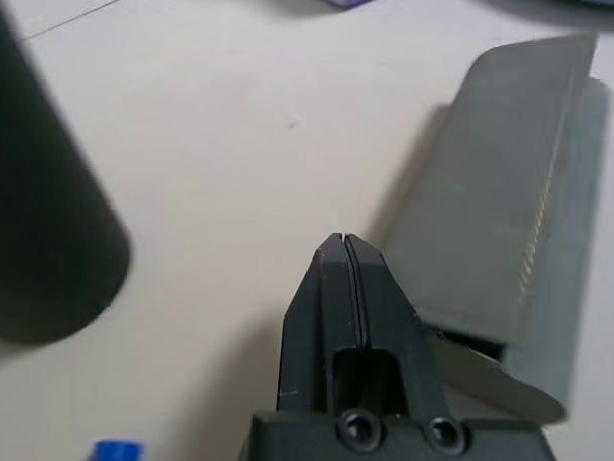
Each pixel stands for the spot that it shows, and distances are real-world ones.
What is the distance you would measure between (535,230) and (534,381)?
5.0cm

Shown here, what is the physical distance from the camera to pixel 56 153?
0.358 feet

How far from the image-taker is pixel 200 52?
0.266 meters

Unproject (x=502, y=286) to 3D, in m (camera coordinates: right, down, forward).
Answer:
(0.060, 0.017, 0.122)

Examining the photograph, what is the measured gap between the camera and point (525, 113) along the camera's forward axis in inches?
6.48

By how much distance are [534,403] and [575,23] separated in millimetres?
268

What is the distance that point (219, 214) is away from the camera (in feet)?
0.595

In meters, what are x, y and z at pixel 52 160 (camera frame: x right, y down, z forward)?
(-0.069, -0.019, 0.107)

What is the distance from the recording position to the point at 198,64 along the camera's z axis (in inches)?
10.15

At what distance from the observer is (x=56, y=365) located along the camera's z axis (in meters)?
0.142

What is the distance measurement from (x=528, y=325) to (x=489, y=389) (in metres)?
0.022

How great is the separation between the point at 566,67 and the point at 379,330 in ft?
0.523

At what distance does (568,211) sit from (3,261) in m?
0.176

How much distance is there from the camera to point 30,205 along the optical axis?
0.103m

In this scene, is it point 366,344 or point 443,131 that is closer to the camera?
point 366,344

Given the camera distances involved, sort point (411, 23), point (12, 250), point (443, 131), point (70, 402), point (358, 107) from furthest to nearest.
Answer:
point (411, 23) > point (358, 107) > point (443, 131) > point (70, 402) > point (12, 250)

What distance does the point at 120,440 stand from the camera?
0.115 m

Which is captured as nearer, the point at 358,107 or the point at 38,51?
the point at 358,107

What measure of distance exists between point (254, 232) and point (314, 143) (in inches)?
2.47

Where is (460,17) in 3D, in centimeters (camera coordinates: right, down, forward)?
(10.7, -14.9, 27.7)

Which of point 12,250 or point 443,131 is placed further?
point 443,131

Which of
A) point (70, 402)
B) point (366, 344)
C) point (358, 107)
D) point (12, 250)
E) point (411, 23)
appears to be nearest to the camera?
point (366, 344)

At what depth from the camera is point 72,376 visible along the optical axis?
139 millimetres
